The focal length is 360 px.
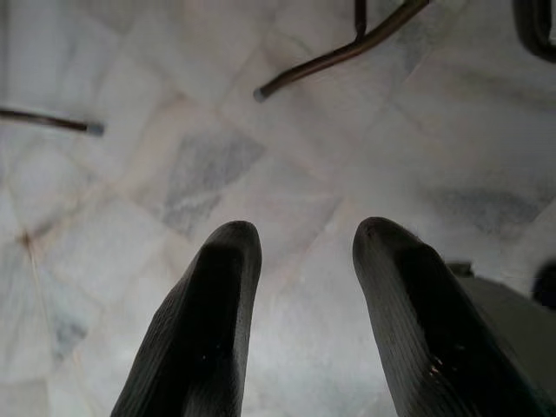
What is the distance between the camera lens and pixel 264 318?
26.92 inches

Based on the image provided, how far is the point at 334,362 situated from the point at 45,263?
27.40 inches

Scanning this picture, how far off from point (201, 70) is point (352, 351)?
0.659m

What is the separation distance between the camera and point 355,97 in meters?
0.661

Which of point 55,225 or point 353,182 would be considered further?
point 55,225

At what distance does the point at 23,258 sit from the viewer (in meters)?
0.833

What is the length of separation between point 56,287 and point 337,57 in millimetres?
797

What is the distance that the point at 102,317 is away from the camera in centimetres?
77.8

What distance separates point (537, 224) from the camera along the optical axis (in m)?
0.602

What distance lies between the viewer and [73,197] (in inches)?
32.10

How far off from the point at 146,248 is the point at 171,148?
0.744 feet

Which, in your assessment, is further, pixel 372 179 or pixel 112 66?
pixel 112 66

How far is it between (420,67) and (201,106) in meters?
0.445

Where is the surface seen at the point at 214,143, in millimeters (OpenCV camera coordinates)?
(-138, -135, 728)

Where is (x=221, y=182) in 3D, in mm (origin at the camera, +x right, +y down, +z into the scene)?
(-122, -54, 719)

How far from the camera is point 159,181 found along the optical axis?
0.758m

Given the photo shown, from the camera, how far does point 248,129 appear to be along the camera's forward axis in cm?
71.0

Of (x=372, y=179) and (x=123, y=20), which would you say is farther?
(x=123, y=20)

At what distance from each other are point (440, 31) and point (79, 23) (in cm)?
81.8

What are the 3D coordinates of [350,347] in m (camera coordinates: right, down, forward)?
(0.130, 0.258, 0.644)

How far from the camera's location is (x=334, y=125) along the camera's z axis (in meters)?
0.669
